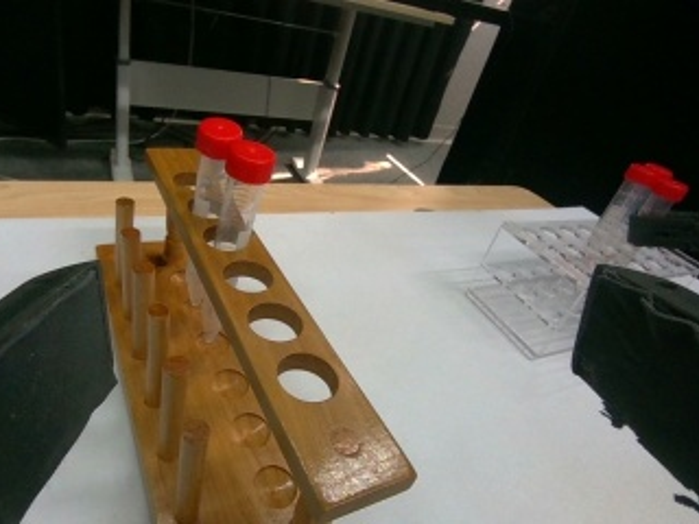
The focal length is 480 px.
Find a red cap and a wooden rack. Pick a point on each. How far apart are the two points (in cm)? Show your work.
Red cap: at (250, 162), depth ≈ 20.1 cm
Wooden rack: at (261, 455), depth ≈ 22.1 cm
Gap in the image plane ≈ 13.2 cm
Depth gap = 22.1 - 20.1 = 2.0 cm
Total distance = sqrt(gap in the image plane^2 + depth gap^2) = sqrt(13.2^2 + 2.0^2) = 13.4 cm
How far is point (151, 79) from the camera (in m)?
1.587
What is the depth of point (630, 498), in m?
0.267
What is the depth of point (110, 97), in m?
2.047
